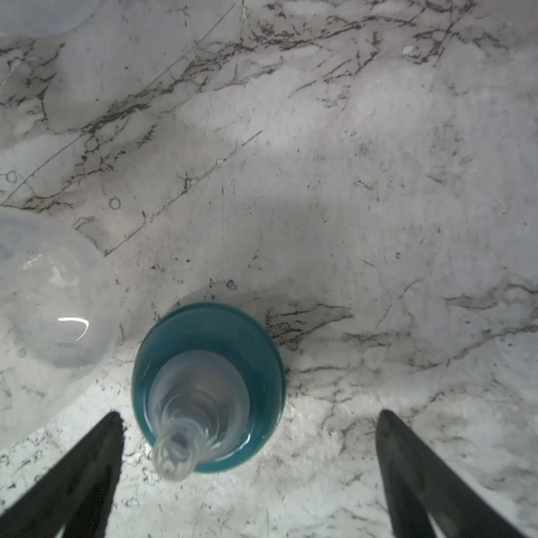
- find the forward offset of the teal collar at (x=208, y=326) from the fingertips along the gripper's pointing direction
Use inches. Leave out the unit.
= 1.3
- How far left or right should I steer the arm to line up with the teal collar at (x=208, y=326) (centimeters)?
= 1.8 to the left
